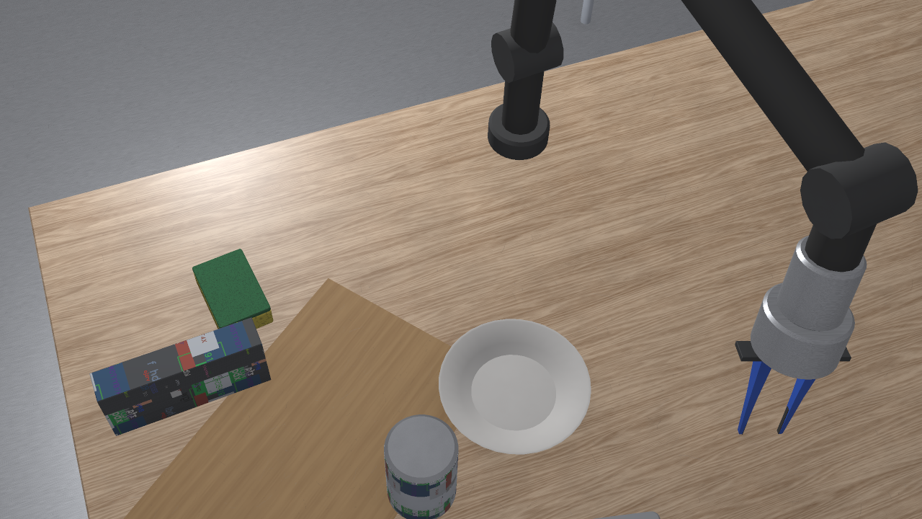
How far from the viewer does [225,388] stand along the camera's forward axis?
117.0cm

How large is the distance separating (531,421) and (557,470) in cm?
6.3

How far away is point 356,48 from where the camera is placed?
2.815 m

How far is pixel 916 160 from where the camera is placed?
141.6 cm

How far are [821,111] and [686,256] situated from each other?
458mm

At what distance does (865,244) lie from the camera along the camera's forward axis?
891 millimetres

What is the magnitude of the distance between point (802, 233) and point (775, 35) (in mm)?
498

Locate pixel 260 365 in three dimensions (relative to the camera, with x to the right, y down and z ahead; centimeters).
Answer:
(-22.3, 11.7, 116.3)

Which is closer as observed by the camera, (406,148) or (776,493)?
(776,493)

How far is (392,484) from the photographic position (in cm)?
105.5

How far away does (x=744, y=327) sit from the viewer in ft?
4.121

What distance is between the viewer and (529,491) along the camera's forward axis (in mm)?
1129

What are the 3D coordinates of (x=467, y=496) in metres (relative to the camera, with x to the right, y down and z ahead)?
(0.007, 0.254, 1.124)

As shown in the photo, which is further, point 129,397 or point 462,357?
point 462,357

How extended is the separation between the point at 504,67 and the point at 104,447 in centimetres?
63.9

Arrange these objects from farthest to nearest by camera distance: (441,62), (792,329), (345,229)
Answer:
(441,62)
(345,229)
(792,329)

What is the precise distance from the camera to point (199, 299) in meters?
1.258
